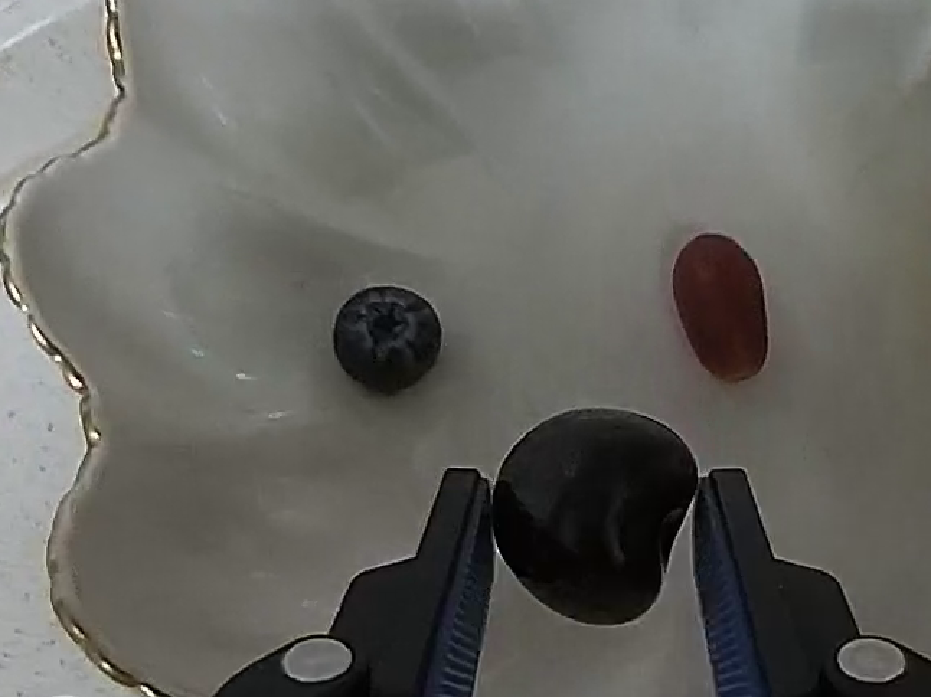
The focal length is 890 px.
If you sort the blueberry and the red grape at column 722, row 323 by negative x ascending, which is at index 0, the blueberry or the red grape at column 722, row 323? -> the red grape
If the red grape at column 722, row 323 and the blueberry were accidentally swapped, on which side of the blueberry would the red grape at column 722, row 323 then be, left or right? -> left
